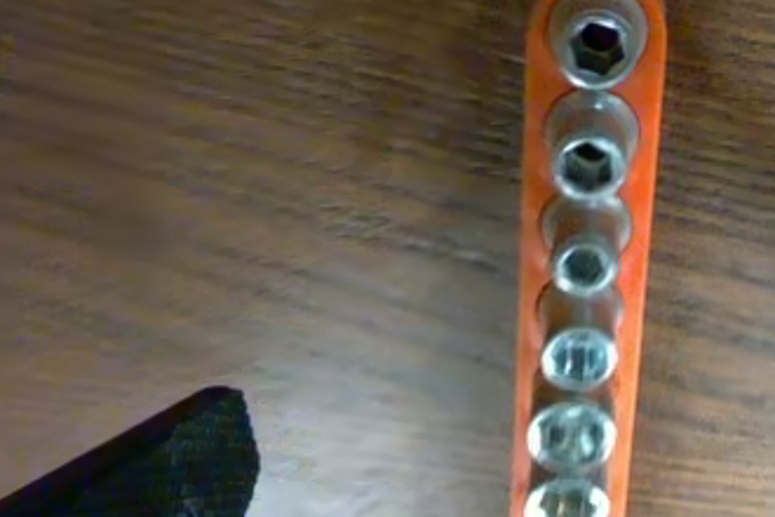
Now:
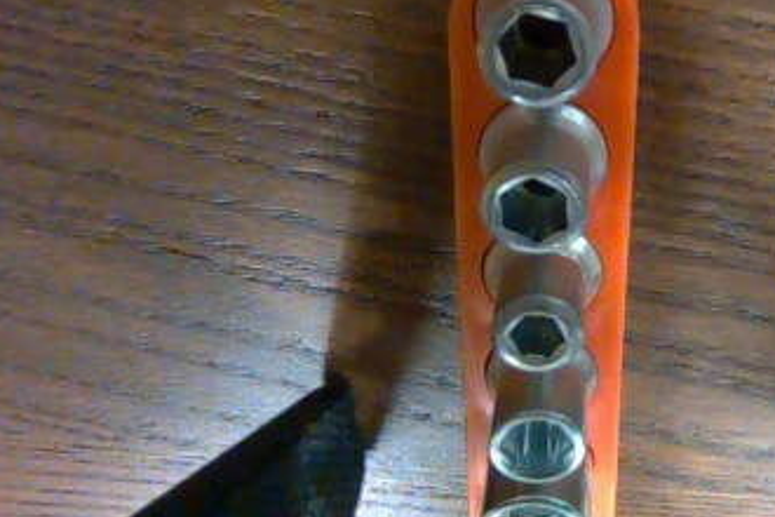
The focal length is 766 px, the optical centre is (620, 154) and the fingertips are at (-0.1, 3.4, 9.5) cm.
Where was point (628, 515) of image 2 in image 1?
[640, 451]
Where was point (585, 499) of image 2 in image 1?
[612, 407]
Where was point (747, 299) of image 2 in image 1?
[744, 263]
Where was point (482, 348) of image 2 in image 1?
[531, 285]
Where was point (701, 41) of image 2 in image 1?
[710, 52]
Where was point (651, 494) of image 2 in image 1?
[660, 433]
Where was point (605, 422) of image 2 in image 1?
[628, 349]
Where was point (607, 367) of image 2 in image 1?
[632, 303]
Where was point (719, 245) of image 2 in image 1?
[721, 217]
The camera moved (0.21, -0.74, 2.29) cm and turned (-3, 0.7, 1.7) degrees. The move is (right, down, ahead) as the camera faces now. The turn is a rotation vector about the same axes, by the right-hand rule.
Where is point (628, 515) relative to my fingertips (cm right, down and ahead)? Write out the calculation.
Same point in image 1: (640, 451)
Lens distortion: small
Corrected for the turn = (640, 451) rotated by (3, -0.7, -1.7) degrees = (638, 405)
Disparity in y = 405 - 515 = -110 px
Pixels from centre = 405 - 154 = 251 px
Depth = (focal length * move down - pixels from centre * move ahead) / disparity = (766 * (-0.74) - 251 * 2.29) / (-110) = (-566.84 - 574.79) / (-110) = -1141.63 / (-110) = 10.4 cm
Right of the camera = (x - centre x) * depth / focal length = (628 - 620) * 10.4 / 766 = 0.1 cm
Down from the camera = (y - centre y) * depth / focal length = (515 - 154) * 10.4 / 766 = 4.9 cm
From the fingertips = (right, down, depth) - fingertips = (0.1, 4.9, 10.4) - (-0.1, 3.4, 9.5) = (0.2, 1.5, 0.9) cm
Would closing now pinch that exact spot? maybe
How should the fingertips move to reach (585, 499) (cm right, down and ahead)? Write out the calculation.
Same point in image 1: (612, 407)
Lens distortion: small
Corrected for the turn = (612, 407) rotated by (3, -0.7, -1.7) degrees = (610, 364)
Disparity in y = 364 - 499 = -135 px
Pixels from centre = 364 - 154 = 210 px
Depth = (focal length * move down - pixels from centre * move ahead) / disparity = (766 * (-0.74) - 210 * 2.29) / (-135) = (-566.84 - 480.9) / (-135) = -1047.74 / (-135) = 7.8 cm
Right of the camera = (x - centre x) * depth / focal length = (585 - 620) * 7.8 / 766 = -0.4 cm
Down from the camera = (y - centre y) * depth / focal length = (499 - 154) * 7.8 / 766 = 3.5 cm
From the fingertips = (right, down, depth) - fingertips = (-0.4, 3.5, 7.8) - (-0.1, 3.4, 9.5) = (-0.3, 0.1, -1.7) cm
Would closing now pinch that exact spot? yes
